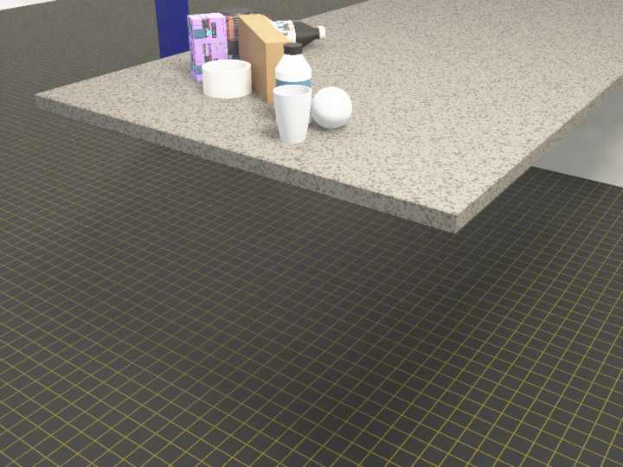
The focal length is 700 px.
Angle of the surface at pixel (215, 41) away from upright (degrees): 0
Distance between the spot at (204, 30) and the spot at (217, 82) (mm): 137
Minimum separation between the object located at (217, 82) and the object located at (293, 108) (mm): 215
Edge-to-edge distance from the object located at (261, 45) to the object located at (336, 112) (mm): 114
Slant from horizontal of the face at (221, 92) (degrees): 90
